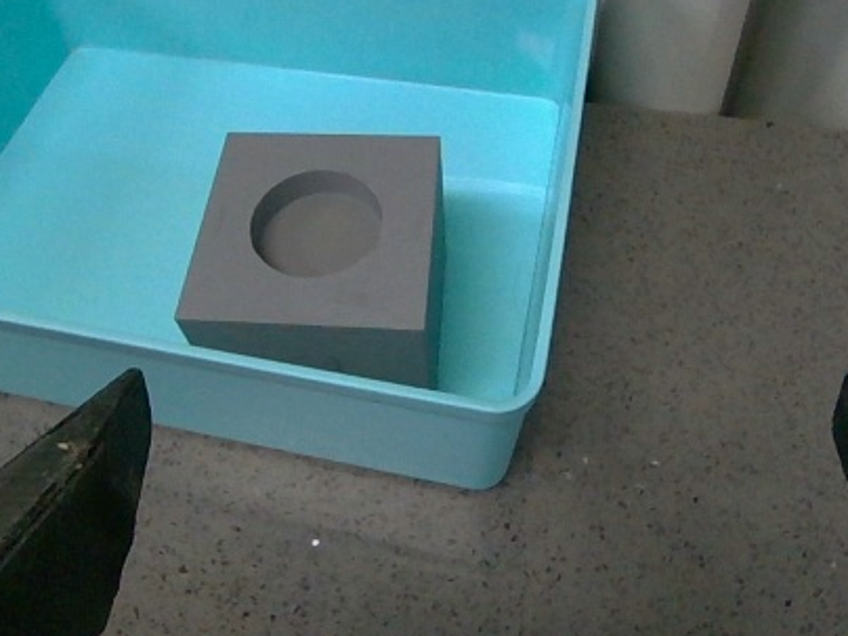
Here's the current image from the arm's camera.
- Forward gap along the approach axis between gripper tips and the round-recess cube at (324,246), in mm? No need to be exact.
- 190 mm
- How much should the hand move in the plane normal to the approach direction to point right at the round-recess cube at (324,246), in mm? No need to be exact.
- 39 mm to the left, 102 mm down
